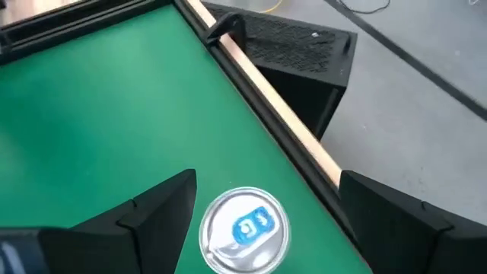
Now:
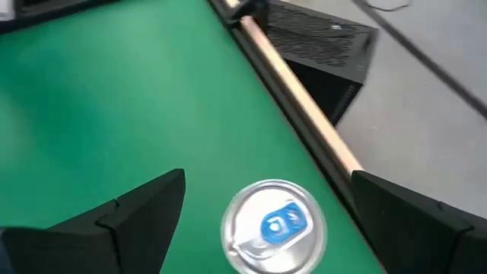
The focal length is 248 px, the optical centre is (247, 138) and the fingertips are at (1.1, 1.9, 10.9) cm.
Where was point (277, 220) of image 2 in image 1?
[247, 223]
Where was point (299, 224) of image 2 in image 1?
[266, 226]
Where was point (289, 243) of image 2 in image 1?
[257, 244]
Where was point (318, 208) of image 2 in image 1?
[284, 212]
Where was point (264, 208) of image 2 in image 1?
[236, 213]
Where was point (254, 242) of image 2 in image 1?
[227, 244]
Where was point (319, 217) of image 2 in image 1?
[285, 219]
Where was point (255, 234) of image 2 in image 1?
[228, 236]
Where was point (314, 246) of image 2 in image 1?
[280, 246]
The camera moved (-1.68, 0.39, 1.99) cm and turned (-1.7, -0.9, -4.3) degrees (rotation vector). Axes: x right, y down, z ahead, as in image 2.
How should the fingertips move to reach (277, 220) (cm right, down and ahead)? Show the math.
Same point in image 1: (247, 223)
Lens distortion: small
Corrected for the turn = (247, 223) rotated by (1.7, 0.9, 4.3) degrees = (245, 215)
Parallax in x = 245 - 277 = -32 px
Pixels from centre = 245 - 247 = -2 px
Depth = (focal length * move right - pixels from centre * move ahead) / parallax = (248 * (-1.68) - (-2) * 1.99) / (-32) = (-416.64 - (-3.98)) / (-32) = -412.66 / (-32) = 12.9 cm
Right of the camera = (x - centre x) * depth / focal length = (277 - 247) * 12.9 / 248 = 1.6 cm
Down from the camera = (y - centre y) * depth / focal length = (220 - 138) * 12.9 / 248 = 4.3 cm
From the fingertips = (right, down, depth) - fingertips = (1.6, 4.3, 12.9) - (1.1, 1.9, 10.9) = (0.5, 2.4, 2.0) cm
Would the fingertips close on that exact spot? no
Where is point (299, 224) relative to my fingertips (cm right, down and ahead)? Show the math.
Same point in image 1: (266, 226)
Lens distortion: small
Corrected for the turn = (266, 226) rotated by (1.7, 0.9, 4.3) degrees = (263, 219)
Parallax in x = 263 - 299 = -36 px
Pixels from centre = 263 - 247 = 16 px
Depth = (focal length * move right - pixels from centre * move ahead) / parallax = (248 * (-1.68) - 16 * 1.99) / (-36) = (-416.64 - 31.84) / (-36) = -448.48 / (-36) = 12.5 cm
Right of the camera = (x - centre x) * depth / focal length = (299 - 247) * 12.5 / 248 = 2.6 cm
Down from the camera = (y - centre y) * depth / focal length = (224 - 138) * 12.5 / 248 = 4.3 cm
From the fingertips = (right, down, depth) - fingertips = (2.6, 4.3, 12.5) - (1.1, 1.9, 10.9) = (1.5, 2.4, 1.6) cm
Would the fingertips close on that exact spot? no
